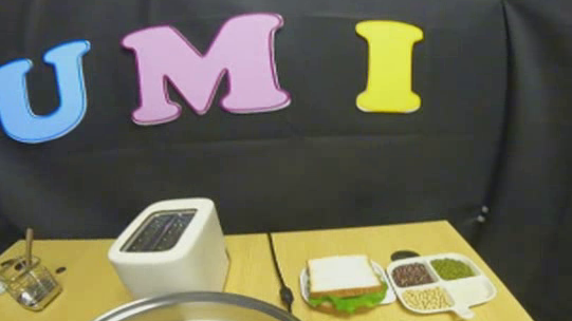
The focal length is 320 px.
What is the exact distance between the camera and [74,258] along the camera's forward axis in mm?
567

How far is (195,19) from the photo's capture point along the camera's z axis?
550mm

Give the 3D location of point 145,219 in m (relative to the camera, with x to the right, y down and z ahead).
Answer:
(-0.222, 0.094, 0.460)

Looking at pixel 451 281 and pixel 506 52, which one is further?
pixel 506 52

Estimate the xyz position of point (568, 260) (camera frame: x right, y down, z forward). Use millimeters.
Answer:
(689, 222, 496)

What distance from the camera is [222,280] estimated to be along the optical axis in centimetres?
46.7

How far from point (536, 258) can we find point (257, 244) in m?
0.707

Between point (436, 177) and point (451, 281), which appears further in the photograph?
point (436, 177)

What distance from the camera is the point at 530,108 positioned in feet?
1.949

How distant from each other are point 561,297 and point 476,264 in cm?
38.7

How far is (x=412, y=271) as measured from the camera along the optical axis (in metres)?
0.459

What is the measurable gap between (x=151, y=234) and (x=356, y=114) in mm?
462

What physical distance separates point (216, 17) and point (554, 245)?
37.77 inches

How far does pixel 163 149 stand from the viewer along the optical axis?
0.652 m

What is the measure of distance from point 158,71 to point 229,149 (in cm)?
24.8

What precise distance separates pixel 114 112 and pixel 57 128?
175mm

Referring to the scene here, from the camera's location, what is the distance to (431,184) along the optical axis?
2.328ft

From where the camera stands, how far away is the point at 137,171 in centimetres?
66.5

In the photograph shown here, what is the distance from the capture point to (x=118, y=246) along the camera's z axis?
368 millimetres

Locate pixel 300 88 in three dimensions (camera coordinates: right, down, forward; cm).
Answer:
(2.7, -16.5, 62.0)

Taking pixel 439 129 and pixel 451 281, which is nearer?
pixel 451 281
